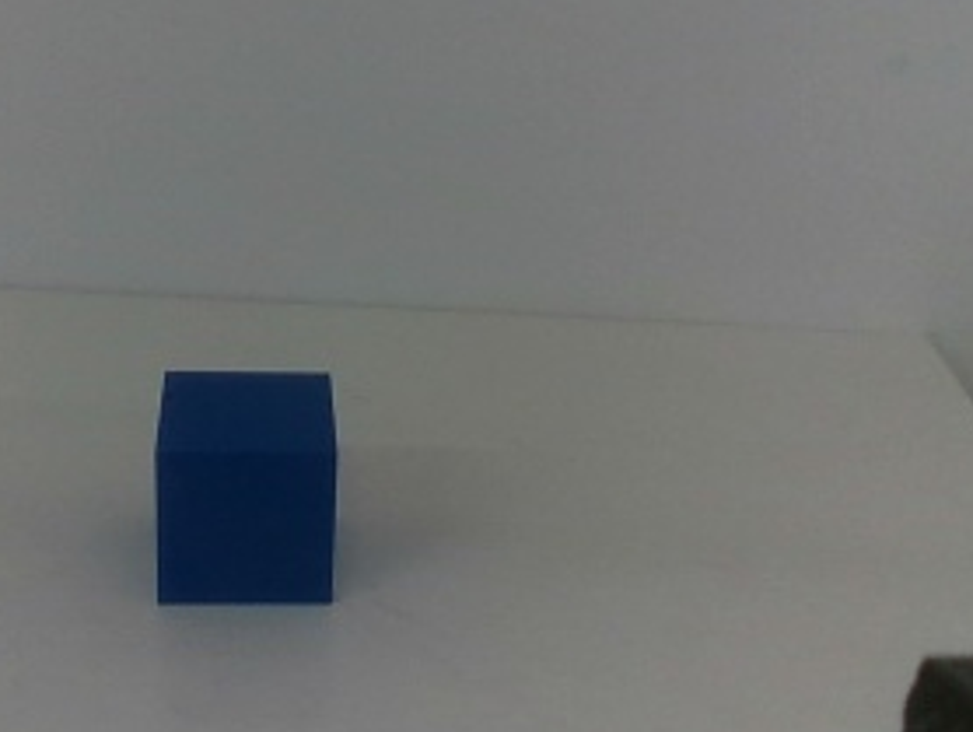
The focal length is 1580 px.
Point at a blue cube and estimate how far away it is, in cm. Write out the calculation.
Position in the image: (243, 485)
Opposite edges: (246, 373), (246, 604)
Size in pixels = 604 - 373 = 231 px
Real size ~ 6.8 cm
Distance from the camera = focal length * real size / size in pixels = 1580 * 6.8 / 231 = 46.5 cm
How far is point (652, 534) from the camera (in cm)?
50.4
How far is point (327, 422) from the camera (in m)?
0.448
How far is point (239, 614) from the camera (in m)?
0.453
